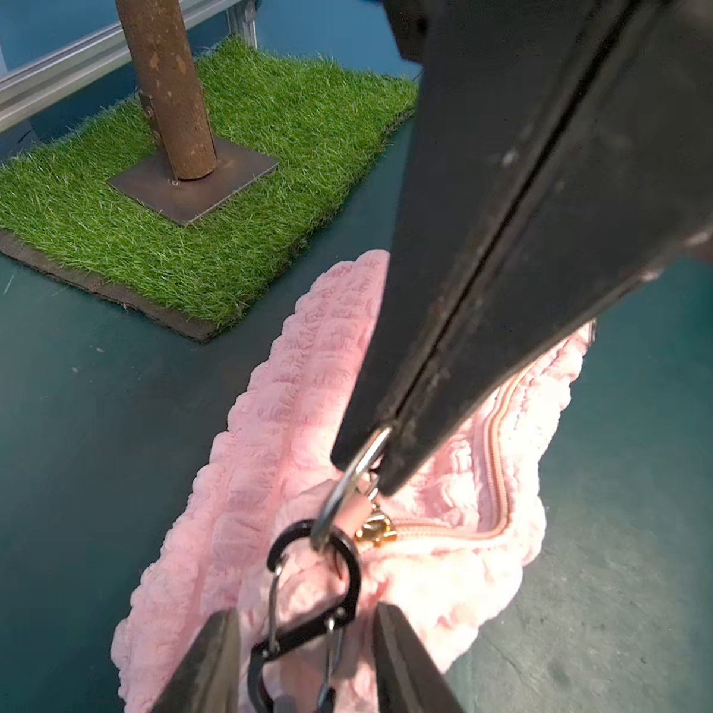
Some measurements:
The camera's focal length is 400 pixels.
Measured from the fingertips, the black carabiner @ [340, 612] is 0.5 inches away.
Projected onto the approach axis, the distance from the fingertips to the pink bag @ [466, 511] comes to 1.2 inches.
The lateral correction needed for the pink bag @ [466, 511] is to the right.
